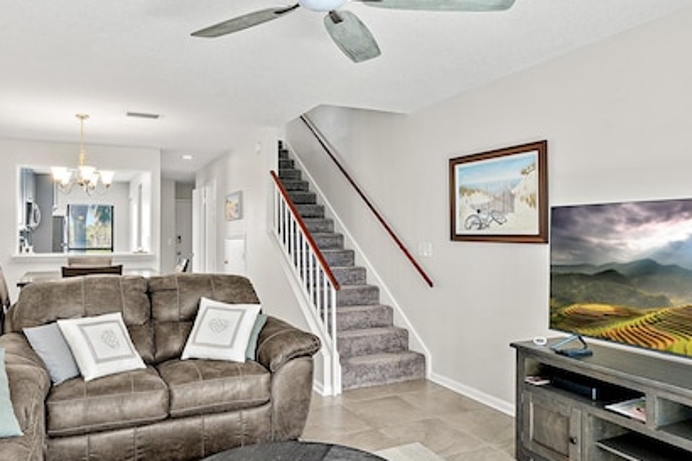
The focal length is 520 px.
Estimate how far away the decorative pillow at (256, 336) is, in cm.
338.1
